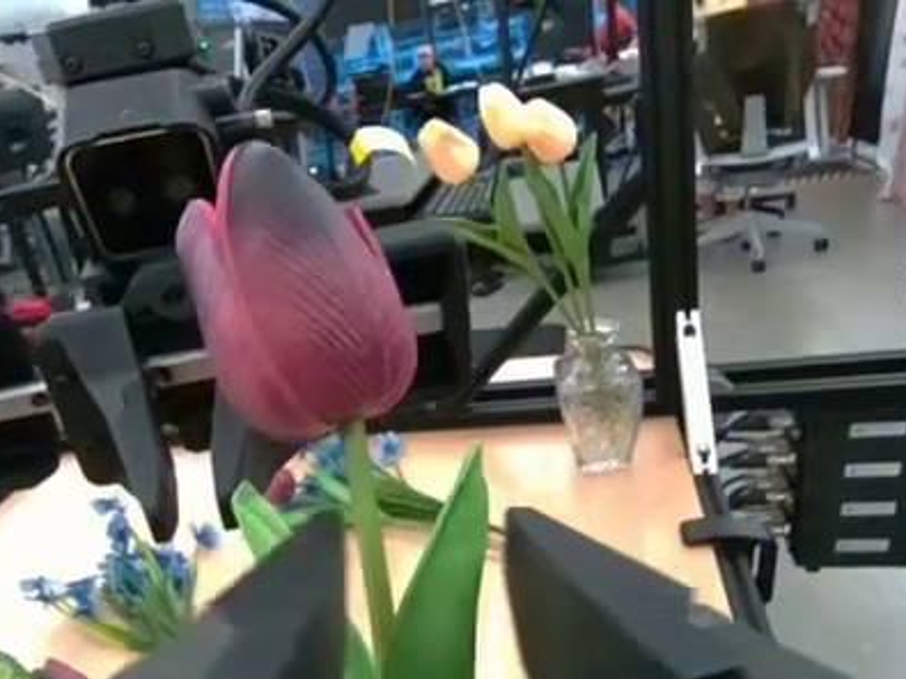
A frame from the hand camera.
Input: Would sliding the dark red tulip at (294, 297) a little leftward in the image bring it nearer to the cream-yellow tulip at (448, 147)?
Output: no
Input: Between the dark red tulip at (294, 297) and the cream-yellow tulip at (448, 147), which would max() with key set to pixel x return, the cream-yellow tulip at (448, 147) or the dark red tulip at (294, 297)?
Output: the cream-yellow tulip
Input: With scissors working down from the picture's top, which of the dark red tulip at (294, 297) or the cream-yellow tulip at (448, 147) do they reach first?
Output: the cream-yellow tulip
